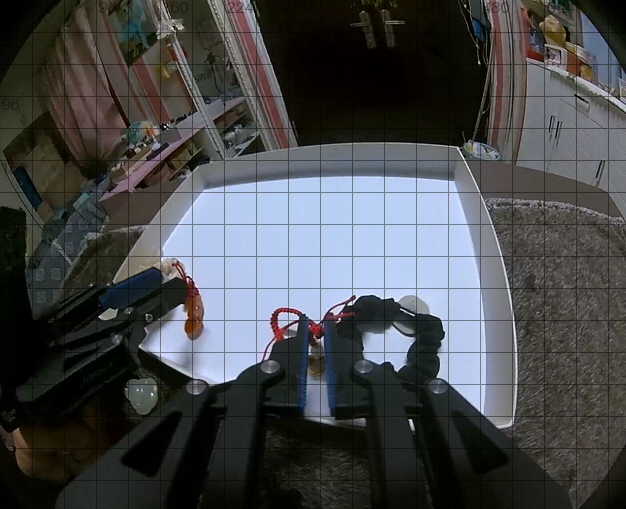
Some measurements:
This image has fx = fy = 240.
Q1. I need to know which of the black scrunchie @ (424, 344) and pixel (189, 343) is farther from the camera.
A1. The more distant is pixel (189, 343).

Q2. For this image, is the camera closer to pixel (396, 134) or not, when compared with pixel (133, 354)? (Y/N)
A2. N

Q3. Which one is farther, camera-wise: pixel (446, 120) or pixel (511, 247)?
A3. Pixel (446, 120) is the more distant one.

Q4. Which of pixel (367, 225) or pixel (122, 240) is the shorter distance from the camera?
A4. That's pixel (367, 225).

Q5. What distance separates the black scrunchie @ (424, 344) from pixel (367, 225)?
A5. About 11.4 centimeters, straight-line.

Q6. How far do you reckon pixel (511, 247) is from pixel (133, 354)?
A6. Close to 27.1 centimeters.

